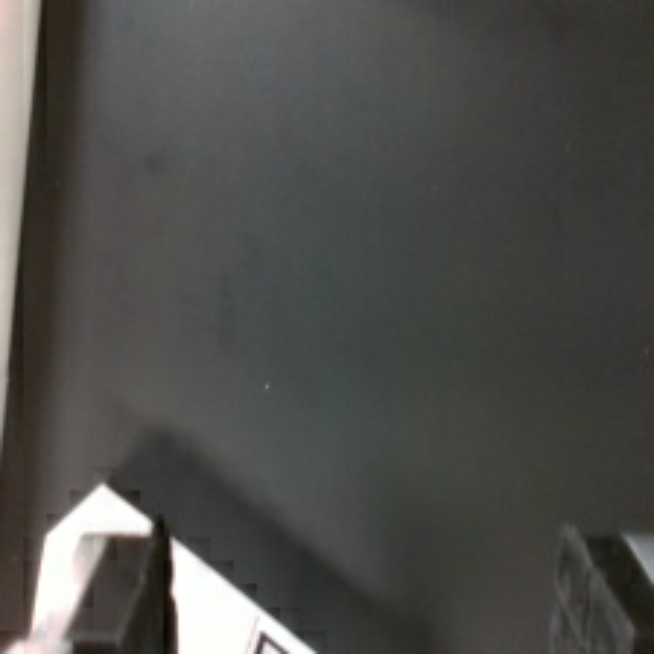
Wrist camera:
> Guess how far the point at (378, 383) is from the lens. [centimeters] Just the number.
16.7
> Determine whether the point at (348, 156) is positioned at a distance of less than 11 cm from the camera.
No.
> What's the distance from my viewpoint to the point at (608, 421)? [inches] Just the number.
6.1
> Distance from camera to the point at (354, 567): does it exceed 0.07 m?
Yes.
